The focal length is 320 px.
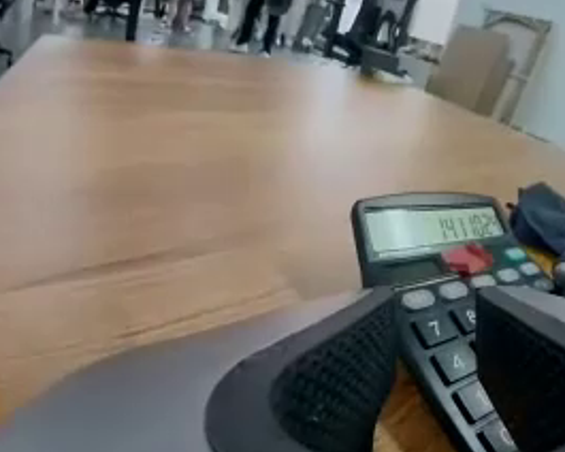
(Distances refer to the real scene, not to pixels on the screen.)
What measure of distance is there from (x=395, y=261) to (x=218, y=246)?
10.7 centimetres

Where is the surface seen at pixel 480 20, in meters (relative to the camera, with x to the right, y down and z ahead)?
(1.716, -1.901, 2.187)

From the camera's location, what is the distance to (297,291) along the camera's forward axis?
0.191 metres

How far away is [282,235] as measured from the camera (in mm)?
231

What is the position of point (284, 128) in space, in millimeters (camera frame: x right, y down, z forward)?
(-2, -117, 401)

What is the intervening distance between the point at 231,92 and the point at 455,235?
16.76 inches

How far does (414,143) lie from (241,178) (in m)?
0.271

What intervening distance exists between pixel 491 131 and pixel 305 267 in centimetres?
62.6

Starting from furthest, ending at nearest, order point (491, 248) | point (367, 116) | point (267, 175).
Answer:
point (367, 116), point (267, 175), point (491, 248)

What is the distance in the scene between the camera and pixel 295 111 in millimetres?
469

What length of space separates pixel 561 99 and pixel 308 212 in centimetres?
279.9

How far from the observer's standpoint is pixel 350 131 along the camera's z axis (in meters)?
0.433

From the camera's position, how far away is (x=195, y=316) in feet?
0.561

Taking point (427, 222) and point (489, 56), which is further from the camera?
point (489, 56)

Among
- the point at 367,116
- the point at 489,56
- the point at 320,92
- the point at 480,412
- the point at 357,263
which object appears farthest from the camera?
the point at 489,56

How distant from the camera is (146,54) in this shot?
62.0 cm

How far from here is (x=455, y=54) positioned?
2.368 m

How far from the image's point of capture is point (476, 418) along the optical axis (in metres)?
0.108

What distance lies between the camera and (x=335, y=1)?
4008 mm

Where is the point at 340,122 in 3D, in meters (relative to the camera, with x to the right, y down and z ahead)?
(0.078, -0.150, 0.463)

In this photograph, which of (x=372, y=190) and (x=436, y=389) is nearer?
(x=436, y=389)

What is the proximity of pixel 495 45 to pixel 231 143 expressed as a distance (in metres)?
2.841

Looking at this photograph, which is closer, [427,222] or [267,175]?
[427,222]
